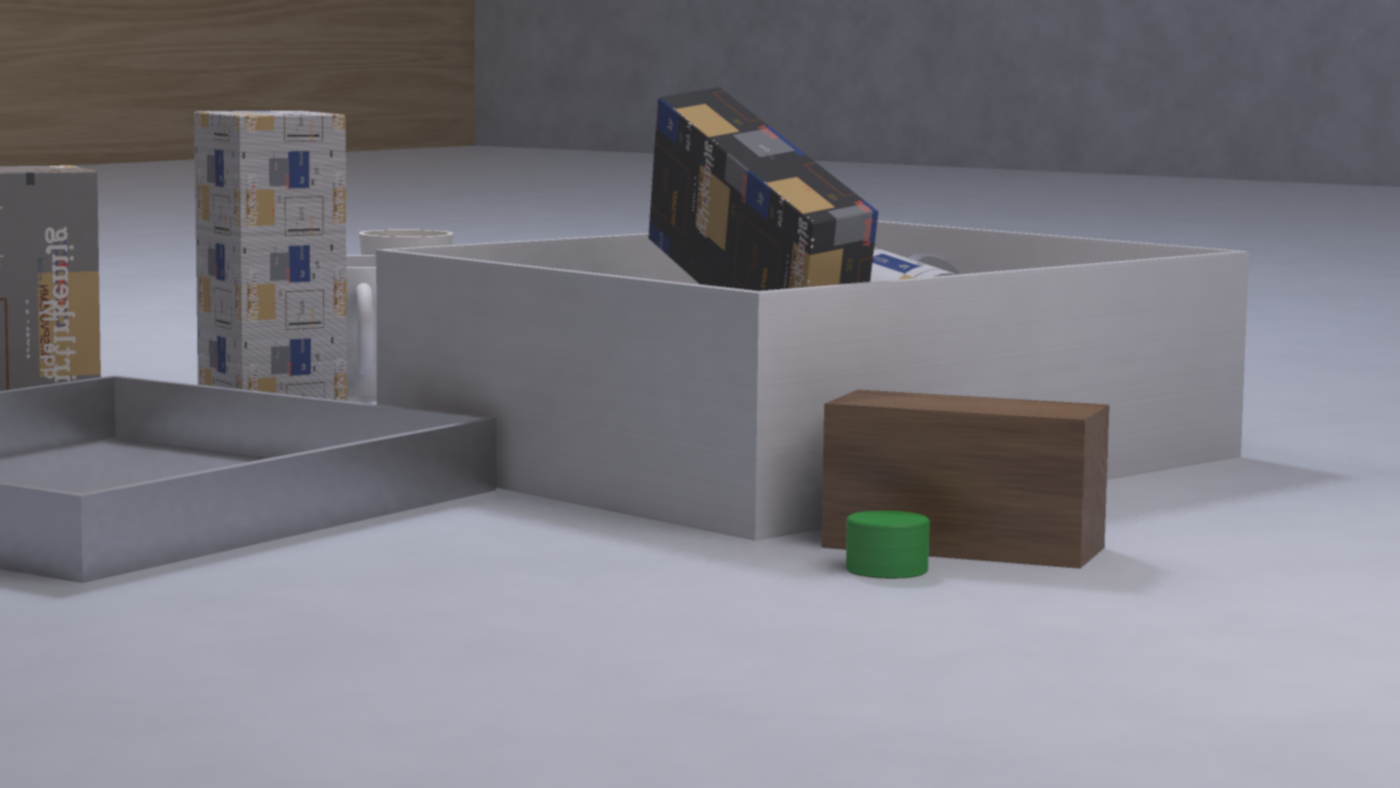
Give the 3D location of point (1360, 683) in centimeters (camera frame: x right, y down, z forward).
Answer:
(25.3, 11.1, 104.2)

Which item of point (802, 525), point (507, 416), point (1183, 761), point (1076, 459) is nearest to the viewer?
point (1183, 761)

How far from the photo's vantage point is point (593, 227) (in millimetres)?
3277

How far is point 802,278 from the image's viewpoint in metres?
1.376

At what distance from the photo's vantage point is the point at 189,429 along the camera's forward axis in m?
1.555

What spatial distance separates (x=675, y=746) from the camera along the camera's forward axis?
94.0cm

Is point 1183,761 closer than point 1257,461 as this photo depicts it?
Yes

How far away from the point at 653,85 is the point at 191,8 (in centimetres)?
89.8

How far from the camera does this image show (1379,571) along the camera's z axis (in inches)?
49.52

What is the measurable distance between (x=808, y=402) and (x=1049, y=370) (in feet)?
0.608

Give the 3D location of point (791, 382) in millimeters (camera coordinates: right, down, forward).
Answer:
(44, -6, 1319)

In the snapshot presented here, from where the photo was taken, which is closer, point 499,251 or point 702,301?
point 702,301

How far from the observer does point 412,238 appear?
1.894 m

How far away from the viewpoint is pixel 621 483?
1.380m

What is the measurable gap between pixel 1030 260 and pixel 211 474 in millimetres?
615

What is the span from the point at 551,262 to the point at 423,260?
0.130 m

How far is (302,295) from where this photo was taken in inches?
66.34
